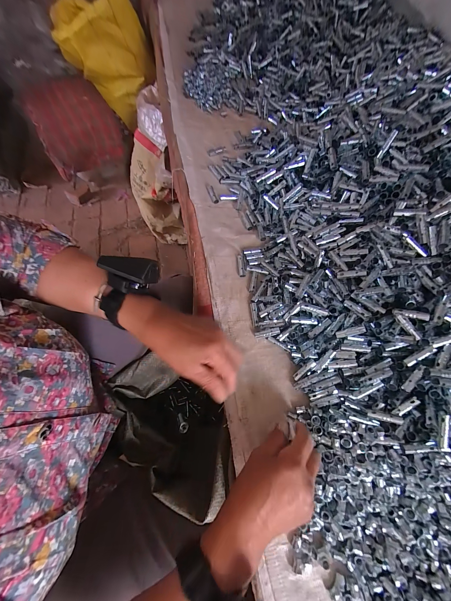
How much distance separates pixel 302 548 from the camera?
273mm

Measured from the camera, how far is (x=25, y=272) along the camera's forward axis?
0.904 ft

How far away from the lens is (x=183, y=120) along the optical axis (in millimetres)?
499

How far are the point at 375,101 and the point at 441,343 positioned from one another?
457 mm

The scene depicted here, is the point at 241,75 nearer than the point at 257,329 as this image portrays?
No

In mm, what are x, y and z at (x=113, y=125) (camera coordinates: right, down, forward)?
(-380, -595, 800)

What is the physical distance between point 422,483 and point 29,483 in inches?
16.58

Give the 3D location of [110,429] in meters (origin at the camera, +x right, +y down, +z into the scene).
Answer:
(-0.181, 0.203, 0.370)

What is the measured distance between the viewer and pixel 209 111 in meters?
0.54

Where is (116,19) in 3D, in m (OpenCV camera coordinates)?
(-0.279, -0.719, 0.603)

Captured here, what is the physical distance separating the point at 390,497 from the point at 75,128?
1.12 metres

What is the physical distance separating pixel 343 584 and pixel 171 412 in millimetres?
445

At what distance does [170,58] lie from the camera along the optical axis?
524 millimetres

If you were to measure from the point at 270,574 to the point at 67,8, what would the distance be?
46.96 inches

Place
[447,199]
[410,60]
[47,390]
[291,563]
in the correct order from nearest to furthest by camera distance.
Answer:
1. [47,390]
2. [291,563]
3. [447,199]
4. [410,60]

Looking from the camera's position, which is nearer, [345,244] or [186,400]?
[345,244]

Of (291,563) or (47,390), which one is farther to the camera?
(291,563)

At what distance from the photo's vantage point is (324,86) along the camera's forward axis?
560 millimetres

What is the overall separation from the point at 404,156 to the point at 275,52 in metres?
0.42

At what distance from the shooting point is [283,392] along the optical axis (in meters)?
0.35

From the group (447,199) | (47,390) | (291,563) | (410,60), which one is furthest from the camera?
(410,60)

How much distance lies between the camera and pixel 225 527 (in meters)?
0.23

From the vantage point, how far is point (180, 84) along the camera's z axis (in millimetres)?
528
